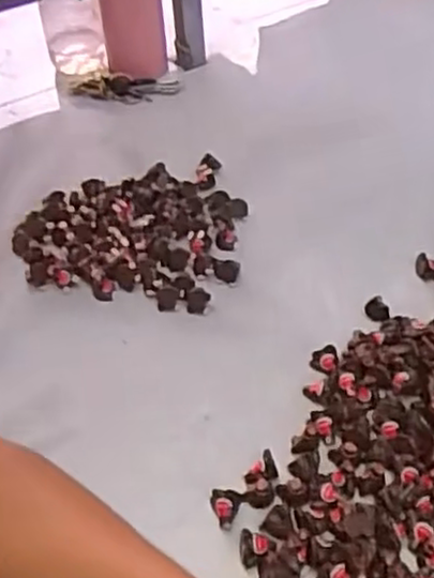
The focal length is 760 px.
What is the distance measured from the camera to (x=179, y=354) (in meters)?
0.598

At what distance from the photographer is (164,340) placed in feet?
2.013

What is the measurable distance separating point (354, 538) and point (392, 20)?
748 millimetres

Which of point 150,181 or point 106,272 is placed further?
point 150,181

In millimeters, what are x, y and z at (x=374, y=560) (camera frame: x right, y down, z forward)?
(94, 162, 452)

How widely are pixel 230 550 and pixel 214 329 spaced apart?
0.608 ft

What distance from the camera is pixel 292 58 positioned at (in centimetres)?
98.3

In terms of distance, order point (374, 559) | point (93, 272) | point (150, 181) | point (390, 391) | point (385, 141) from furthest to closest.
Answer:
point (385, 141) → point (150, 181) → point (93, 272) → point (390, 391) → point (374, 559)

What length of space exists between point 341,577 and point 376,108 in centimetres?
60.9

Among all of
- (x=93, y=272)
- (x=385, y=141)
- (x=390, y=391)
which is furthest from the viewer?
(x=385, y=141)

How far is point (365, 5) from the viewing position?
1034 mm

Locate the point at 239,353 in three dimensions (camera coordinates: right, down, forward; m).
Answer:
(0.018, 0.050, 0.590)

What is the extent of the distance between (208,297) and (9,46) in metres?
0.494

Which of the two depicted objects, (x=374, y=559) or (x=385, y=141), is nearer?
(x=374, y=559)

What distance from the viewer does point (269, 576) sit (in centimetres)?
45.3

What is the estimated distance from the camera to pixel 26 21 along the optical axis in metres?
0.940

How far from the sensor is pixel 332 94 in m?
0.931

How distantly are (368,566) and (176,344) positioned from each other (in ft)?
0.762

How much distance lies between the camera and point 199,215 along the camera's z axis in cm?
67.1

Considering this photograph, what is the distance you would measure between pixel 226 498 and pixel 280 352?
5.42 inches

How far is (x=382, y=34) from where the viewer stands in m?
0.984

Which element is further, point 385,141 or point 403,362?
point 385,141

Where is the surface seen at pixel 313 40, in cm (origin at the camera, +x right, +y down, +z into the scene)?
(12.9, -33.3, 101.4)
